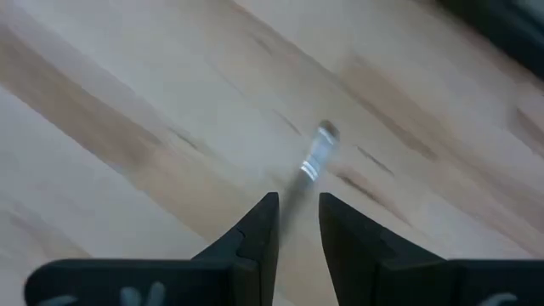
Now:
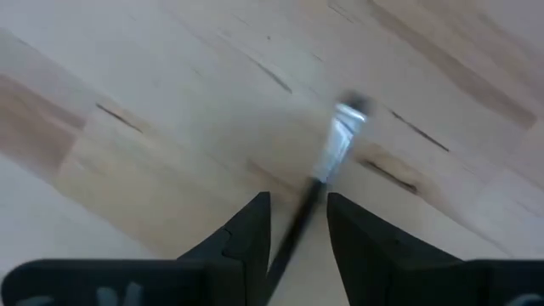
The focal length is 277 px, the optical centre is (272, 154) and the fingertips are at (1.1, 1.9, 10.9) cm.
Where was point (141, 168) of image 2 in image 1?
[198, 175]
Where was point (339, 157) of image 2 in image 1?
[322, 164]
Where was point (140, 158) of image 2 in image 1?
[198, 168]
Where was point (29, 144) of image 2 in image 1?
[120, 154]
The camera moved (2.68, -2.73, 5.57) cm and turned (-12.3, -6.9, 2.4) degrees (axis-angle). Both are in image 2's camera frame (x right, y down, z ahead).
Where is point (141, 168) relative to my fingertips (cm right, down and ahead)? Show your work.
Same point in image 1: (198, 175)
Lens distortion: small
Corrected for the turn = (198, 175) rotated by (12.3, 6.9, -2.4) degrees = (232, 118)
Shift in x = 232 - 141 = 91 px
Pixels from centre = 232 - 272 = -40 px
Depth = (focal length × move right - pixels from centre × move ahead) / shift = (277 × 2.68 - (-40) × 5.57) / 91 = (742.36 - (-222.8)) / 91 = 965.16 / 91 = 10.6 cm
Right of the camera = (x - centre x) × depth / focal length = (141 - 272) × 10.6 / 277 = -5.0 cm
Down from the camera = (y - centre y) × depth / focal length = (168 - 154) × 10.6 / 277 = 0.5 cm
Offset = (right, down, depth) - fingertips = (-5.0, 0.5, 10.6) - (1.1, 1.9, 10.9) = (-6.1, -1.4, -0.3) cm
If I closed now, would that point be between the fingertips? no
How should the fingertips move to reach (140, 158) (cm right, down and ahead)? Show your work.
Same point in image 1: (198, 168)
Lens distortion: small
Corrected for the turn = (198, 168) rotated by (12.3, 6.9, -2.4) degrees = (232, 111)
Shift in x = 232 - 140 = 92 px
Pixels from centre = 232 - 272 = -40 px
Depth = (focal length × move right - pixels from centre × move ahead) / shift = (277 × 2.68 - (-40) × 5.57) / 92 = (742.36 - (-222.8)) / 92 = 965.16 / 92 = 10.5 cm
Right of the camera = (x - centre x) × depth / focal length = (140 - 272) × 10.5 / 277 = -5.0 cm
Down from the camera = (y - centre y) × depth / focal length = (158 - 154) × 10.5 / 277 = 0.2 cm
Offset = (right, down, depth) - fingertips = (-5.0, 0.2, 10.5) - (1.1, 1.9, 10.9) = (-6.1, -1.7, -0.4) cm
If I closed now, would that point be between the fingertips? no
